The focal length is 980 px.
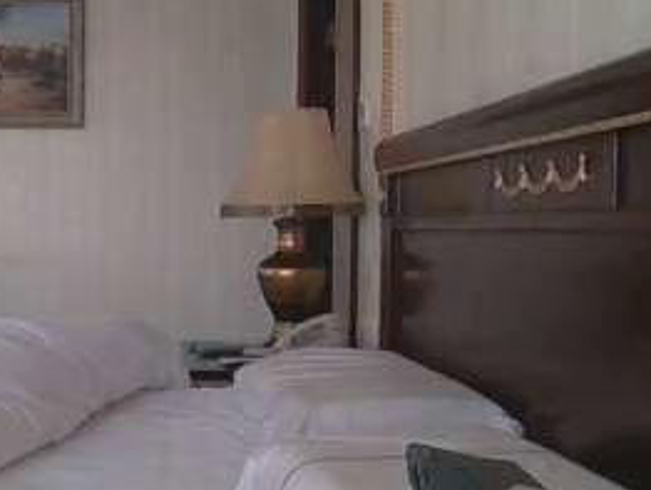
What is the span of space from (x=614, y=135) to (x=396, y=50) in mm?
1366

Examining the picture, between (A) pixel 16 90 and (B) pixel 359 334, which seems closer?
(B) pixel 359 334

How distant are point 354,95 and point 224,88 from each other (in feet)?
3.917

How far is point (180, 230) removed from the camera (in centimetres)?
420.5

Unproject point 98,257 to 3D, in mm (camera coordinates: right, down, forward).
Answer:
(-982, 55, 4140)

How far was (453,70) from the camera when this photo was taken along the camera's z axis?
2189mm

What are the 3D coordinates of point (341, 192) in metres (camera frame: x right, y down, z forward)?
(0.039, -0.152, 2.903)

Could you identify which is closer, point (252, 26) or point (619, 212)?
point (619, 212)

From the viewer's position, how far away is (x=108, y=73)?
13.564 feet

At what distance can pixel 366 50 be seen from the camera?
2994mm

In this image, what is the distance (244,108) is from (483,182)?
2.500 m

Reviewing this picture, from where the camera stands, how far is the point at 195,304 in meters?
4.221

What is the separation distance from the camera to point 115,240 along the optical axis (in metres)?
4.153

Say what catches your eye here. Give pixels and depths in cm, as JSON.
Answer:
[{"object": "pillows", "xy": [368, 396], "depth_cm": 171.9}]

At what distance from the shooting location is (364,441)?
1334mm

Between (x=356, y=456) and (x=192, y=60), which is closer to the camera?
(x=356, y=456)

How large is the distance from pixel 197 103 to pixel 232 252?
66.6cm

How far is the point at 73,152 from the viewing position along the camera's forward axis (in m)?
4.113
